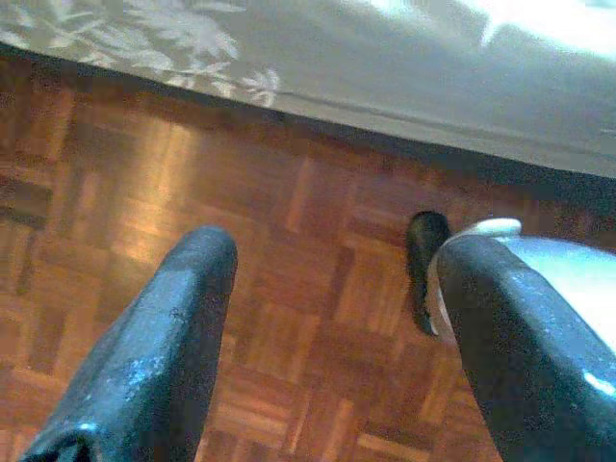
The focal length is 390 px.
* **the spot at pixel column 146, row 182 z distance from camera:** 668 mm
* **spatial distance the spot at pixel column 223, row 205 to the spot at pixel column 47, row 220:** 315 mm
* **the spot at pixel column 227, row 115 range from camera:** 652 mm
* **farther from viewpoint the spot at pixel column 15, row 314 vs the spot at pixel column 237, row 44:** the spot at pixel column 15, row 314
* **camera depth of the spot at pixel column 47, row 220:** 682 mm
